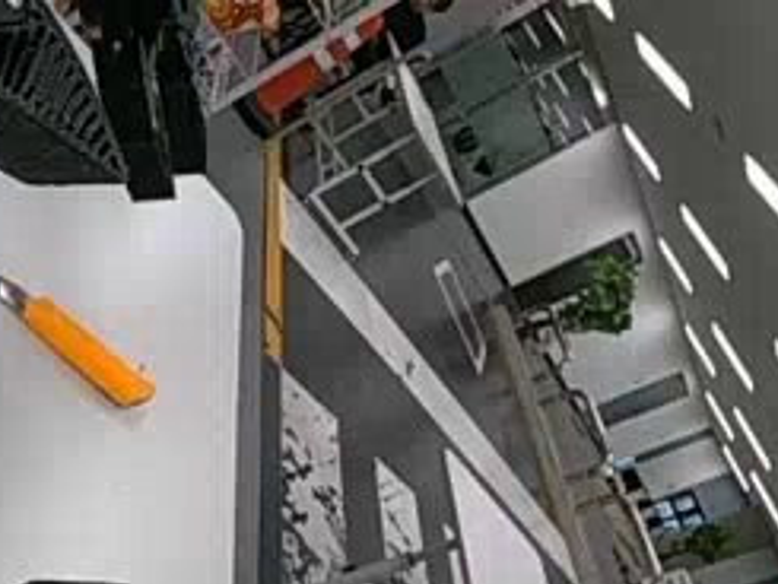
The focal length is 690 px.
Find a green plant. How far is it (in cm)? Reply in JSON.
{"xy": [598, 309], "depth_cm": 798.9}
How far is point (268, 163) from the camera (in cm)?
342.2
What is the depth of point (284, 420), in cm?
246.7
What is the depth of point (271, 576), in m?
1.998
